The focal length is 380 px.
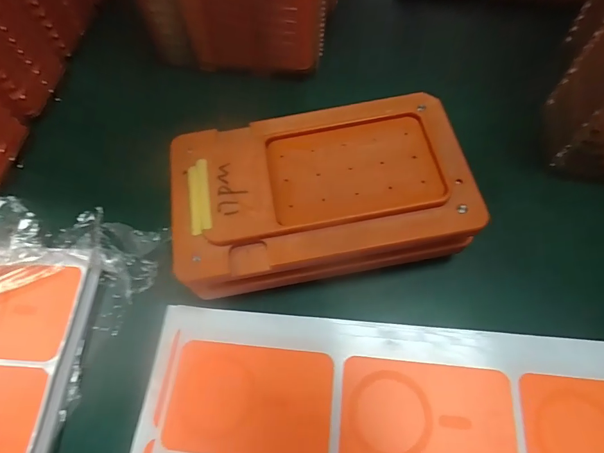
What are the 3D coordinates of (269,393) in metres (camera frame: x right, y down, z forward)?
(-0.023, 0.115, 0.263)

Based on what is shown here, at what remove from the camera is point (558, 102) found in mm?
316

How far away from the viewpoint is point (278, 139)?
0.268 meters

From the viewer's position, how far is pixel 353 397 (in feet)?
0.840

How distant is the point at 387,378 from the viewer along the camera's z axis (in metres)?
0.260

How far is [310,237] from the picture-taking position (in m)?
0.242

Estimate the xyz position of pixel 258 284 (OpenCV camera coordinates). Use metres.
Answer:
(-0.030, 0.041, 0.270)

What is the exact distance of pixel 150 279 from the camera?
0.958 ft

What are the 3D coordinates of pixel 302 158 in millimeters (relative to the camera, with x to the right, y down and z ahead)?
(0, -46, 261)

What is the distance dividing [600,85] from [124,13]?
0.498 metres

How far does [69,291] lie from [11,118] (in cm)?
17.8

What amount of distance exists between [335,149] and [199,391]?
0.192 m

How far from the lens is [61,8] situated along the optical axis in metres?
0.390

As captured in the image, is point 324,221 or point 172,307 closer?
point 324,221

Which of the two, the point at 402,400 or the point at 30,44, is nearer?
the point at 402,400

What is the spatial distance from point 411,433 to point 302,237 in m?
0.145

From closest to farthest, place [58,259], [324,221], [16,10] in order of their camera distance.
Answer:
[324,221] → [58,259] → [16,10]

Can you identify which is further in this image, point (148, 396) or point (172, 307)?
point (172, 307)

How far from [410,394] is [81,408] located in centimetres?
22.4

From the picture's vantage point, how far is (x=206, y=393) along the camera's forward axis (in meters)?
0.264

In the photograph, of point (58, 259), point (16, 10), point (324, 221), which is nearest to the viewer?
point (324, 221)

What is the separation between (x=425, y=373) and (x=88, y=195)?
1.560 feet

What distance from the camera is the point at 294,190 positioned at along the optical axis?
0.823 feet
